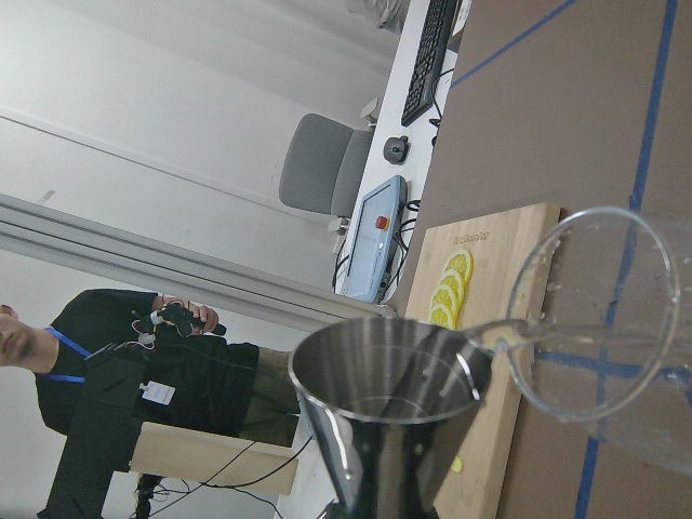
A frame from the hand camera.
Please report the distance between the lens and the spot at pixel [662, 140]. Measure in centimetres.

Looks like 38.2 cm.

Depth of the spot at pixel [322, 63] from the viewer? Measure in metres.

It's roughly 2.780 m from the lens.

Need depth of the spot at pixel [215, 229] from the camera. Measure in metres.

Around 2.555 m.

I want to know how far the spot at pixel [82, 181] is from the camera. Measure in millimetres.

Estimated at 2386 mm.

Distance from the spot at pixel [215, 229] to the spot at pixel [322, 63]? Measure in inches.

That's roughly 43.3 in.

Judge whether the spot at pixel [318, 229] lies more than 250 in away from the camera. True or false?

false

